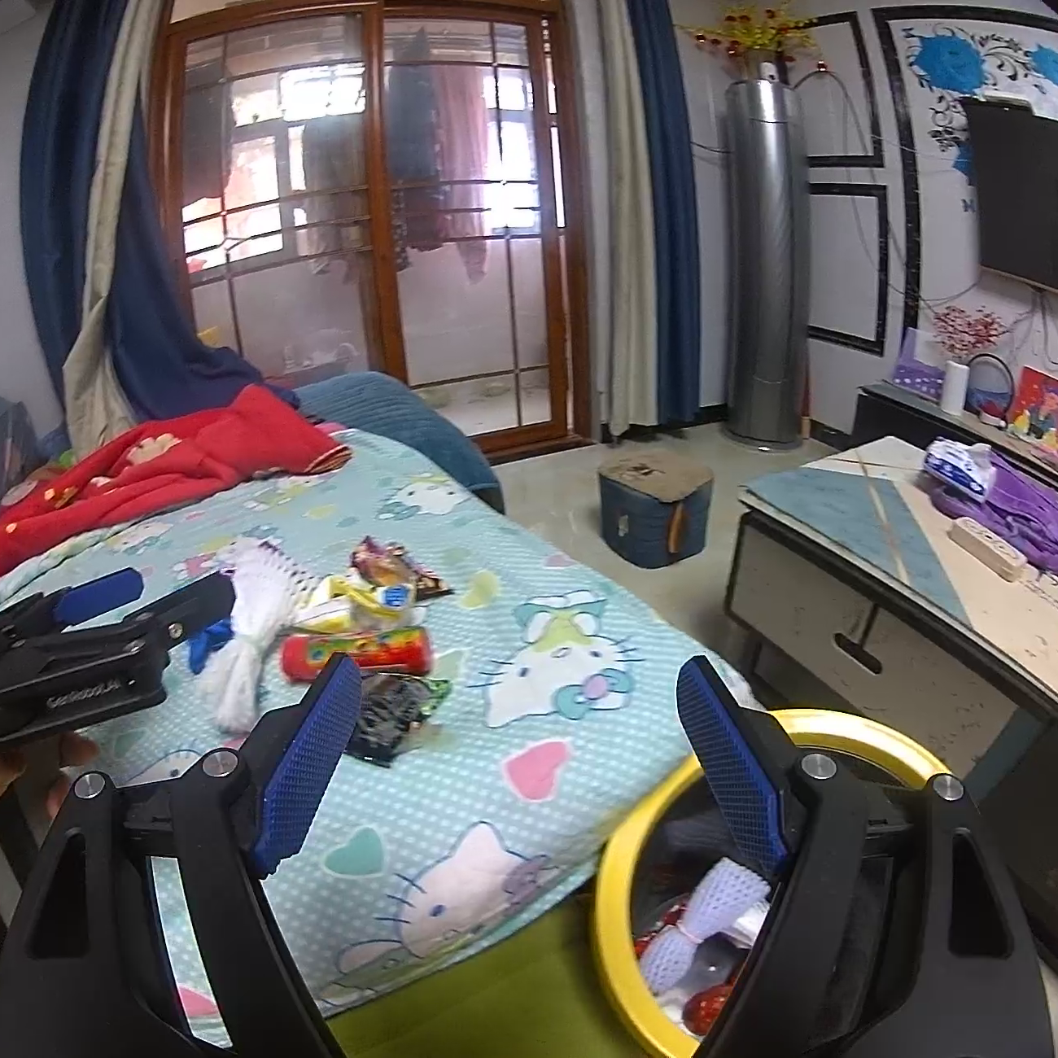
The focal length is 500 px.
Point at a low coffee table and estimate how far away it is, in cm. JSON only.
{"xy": [930, 585], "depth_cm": 53.5}
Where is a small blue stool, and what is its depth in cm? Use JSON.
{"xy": [653, 505], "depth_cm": 127.2}
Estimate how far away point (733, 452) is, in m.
2.101
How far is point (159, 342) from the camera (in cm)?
117.2
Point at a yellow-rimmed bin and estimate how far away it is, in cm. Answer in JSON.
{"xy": [621, 880], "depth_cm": 22.4}
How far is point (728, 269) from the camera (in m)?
2.053
